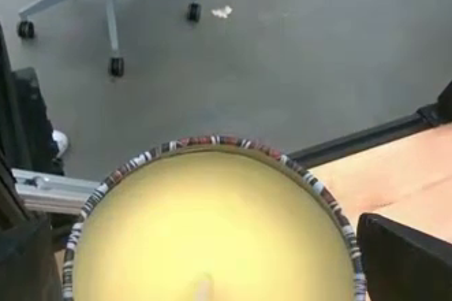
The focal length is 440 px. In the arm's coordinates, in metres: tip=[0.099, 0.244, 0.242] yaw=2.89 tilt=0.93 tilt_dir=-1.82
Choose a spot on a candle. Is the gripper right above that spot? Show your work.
Candle: at (204, 267)
Where the gripper would land: (209, 233)
Error right in the picture ≈ -0.002 m
Error up in the picture ≈ -0.012 m
Picture right, in the arm's axes = (cos(yaw), sin(yaw)) = (cos(2.89), sin(2.89)) = (-0.969, 0.249)
Picture up, in the arm's axes = (-sin(yaw), cos(yaw)) = (-0.249, -0.969)
Move = error right * picture right + error up * picture up = -0.002 * (-0.969, 0.249) + (-0.012) * (-0.249, -0.969) = (0.005, 0.011) m
New position = tip + move = (0.099, 0.244) + (0.005, 0.011) = (0.104, 0.255) m
Distance to move = sqrt(0.005^2 + 0.011^2) = 0.012 m
Lined up (within 0.02 m)? 0.012 < 0.02, so yes
